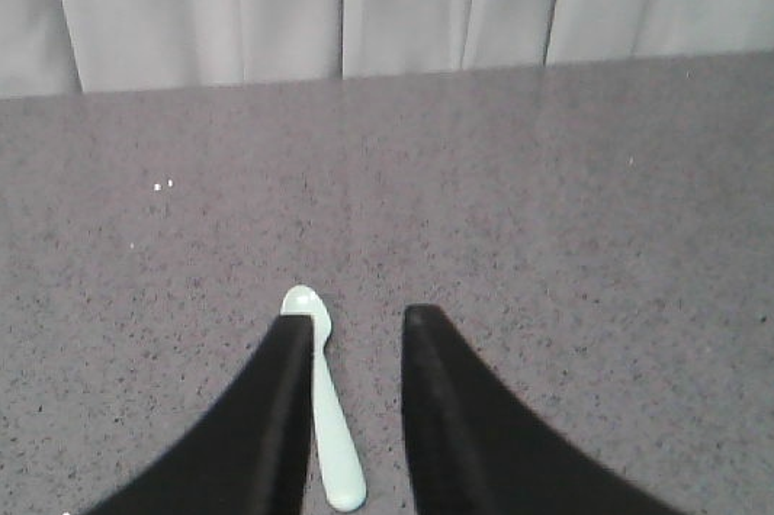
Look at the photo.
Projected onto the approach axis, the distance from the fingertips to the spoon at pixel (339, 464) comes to 21.2 centimetres.
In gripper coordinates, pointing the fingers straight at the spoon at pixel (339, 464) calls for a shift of 0.4 centimetres left and 22.2 centimetres down.
